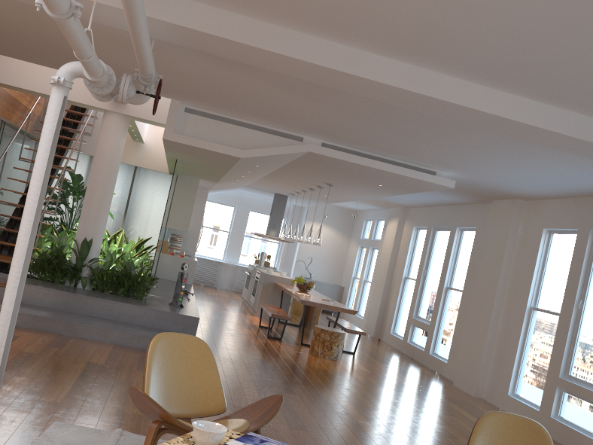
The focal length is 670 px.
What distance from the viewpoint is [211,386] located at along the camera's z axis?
4111 mm

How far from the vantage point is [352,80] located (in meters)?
4.60

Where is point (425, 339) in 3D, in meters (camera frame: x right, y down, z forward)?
(2.21, 1.99, 11.29)

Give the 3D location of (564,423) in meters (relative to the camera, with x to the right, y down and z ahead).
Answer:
(2.88, 2.15, 7.00)

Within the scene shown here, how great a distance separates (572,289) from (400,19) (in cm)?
478

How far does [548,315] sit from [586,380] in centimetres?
110

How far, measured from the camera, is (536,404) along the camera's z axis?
25.1 ft

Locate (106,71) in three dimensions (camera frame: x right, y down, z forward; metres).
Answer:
(-1.23, -0.97, 4.39)

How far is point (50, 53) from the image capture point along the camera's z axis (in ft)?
21.1

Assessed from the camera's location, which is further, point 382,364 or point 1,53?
point 382,364

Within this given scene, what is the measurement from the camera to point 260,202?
1750 centimetres

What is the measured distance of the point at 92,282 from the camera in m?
8.23

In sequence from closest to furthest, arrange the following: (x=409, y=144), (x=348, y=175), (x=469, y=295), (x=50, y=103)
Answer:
(x=50, y=103) < (x=409, y=144) < (x=348, y=175) < (x=469, y=295)

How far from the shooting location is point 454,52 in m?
4.09

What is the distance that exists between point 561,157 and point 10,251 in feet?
22.1

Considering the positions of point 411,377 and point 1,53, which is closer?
point 1,53

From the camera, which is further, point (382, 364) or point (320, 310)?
point (320, 310)

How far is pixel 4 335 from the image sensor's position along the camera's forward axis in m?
4.32

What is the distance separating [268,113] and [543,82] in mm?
3240

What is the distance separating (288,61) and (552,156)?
2.76 meters

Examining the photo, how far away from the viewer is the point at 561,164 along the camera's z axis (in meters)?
6.12

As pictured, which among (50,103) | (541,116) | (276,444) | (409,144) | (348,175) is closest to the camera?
(276,444)

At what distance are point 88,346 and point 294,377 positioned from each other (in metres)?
2.23
